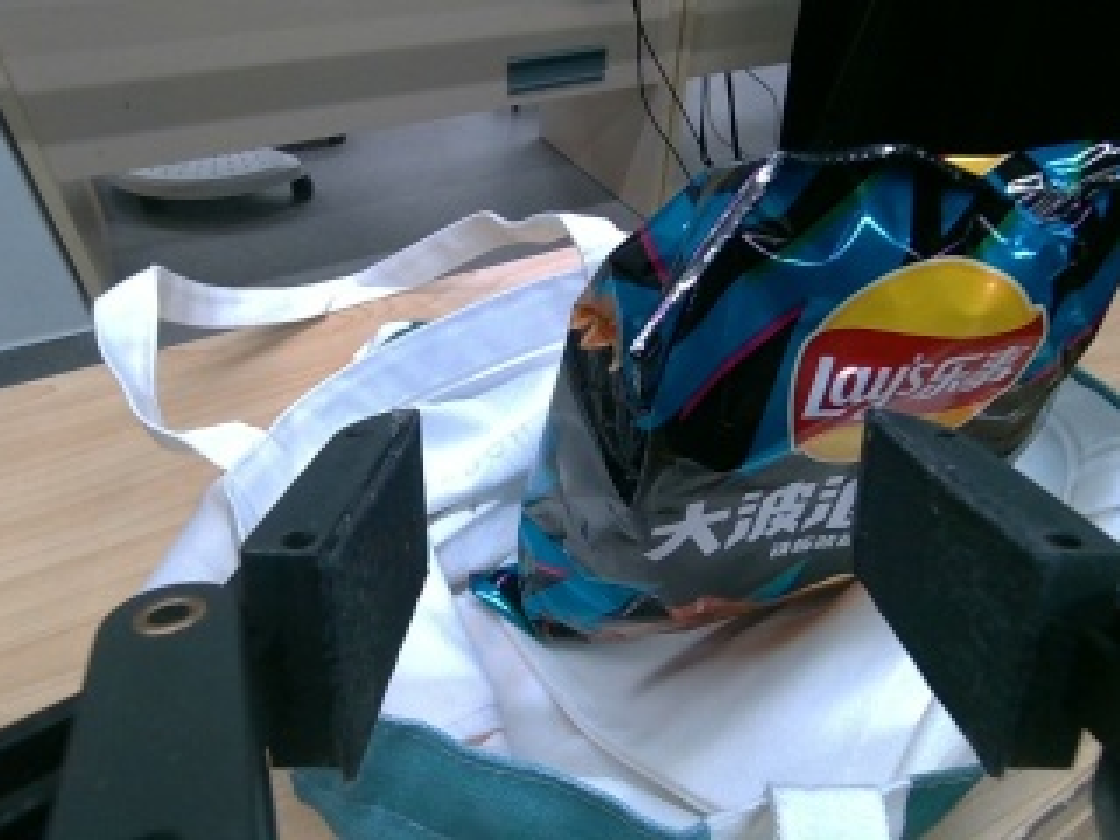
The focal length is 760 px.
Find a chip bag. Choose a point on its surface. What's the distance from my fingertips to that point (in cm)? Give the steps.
Where the fingertips would meet: pixel (625, 470), depth ≈ 11.4 cm
Chip bag: pixel (841, 285), depth ≈ 15.5 cm
Forward = object depth − fingertip depth = 15.5 − 11.4 = 4.1 cm
Right of the fingertips ≈ 4.8 cm
Down from the fingertips ≈ -3.5 cm
Total distance = √(forward² + right² + down²) = √(4.1² + 4.8² + (-3.5)²) = 7.2 cm
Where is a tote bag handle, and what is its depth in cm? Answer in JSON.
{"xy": [155, 295], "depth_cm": 32.1}
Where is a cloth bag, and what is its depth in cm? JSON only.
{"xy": [757, 726], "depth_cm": 22.7}
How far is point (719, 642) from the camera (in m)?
0.268
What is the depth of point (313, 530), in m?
0.072
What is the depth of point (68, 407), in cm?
38.0
